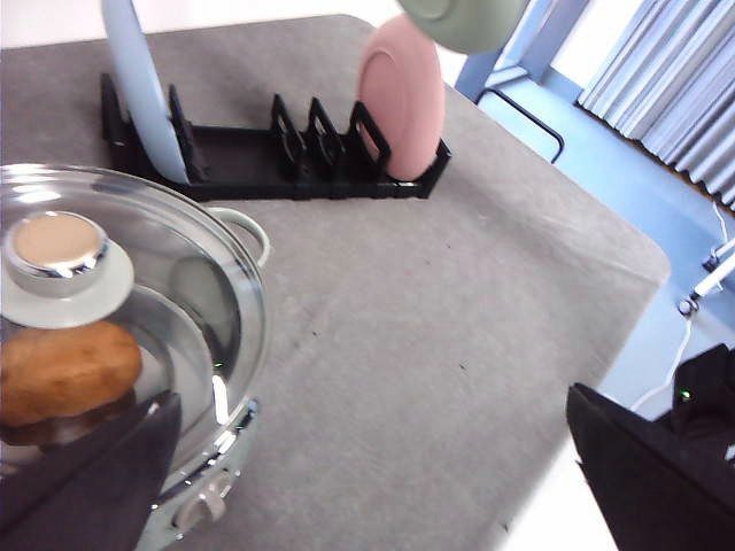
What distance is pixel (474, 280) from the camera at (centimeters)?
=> It's 66.8 cm away.
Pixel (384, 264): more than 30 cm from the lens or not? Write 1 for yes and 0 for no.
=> 1
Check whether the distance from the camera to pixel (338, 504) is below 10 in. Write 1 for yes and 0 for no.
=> 0
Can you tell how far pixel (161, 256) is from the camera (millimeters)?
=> Depth: 408 mm.
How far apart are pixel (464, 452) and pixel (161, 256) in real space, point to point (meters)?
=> roughly 0.323 m
